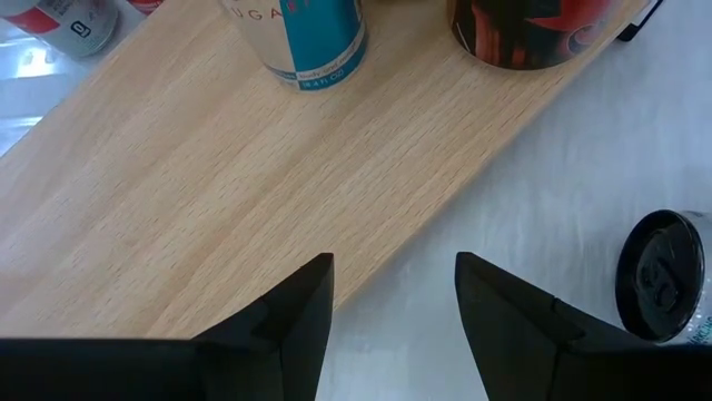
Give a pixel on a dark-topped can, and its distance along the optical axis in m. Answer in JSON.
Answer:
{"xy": [662, 277], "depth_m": 0.142}

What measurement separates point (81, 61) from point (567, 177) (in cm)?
33.5

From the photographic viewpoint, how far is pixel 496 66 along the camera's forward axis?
14.9 cm

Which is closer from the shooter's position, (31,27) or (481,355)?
(481,355)

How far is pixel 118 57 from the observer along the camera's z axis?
7.75 inches

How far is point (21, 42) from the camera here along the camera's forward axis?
0.924ft

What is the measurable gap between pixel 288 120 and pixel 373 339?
11.5 cm

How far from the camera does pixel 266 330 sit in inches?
2.41

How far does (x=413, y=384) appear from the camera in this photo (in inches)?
6.84

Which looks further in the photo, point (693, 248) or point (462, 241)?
point (462, 241)

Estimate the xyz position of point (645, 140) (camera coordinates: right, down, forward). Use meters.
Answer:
(0.144, -0.032, 0.179)

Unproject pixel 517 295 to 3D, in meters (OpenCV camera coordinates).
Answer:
(0.033, 0.019, 0.076)

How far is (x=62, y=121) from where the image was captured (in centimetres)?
19.4

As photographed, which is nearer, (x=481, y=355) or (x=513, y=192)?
(x=481, y=355)

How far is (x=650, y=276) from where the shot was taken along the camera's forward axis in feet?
0.489

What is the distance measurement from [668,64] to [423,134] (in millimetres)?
146

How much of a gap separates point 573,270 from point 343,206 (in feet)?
0.381

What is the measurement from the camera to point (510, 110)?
0.145m
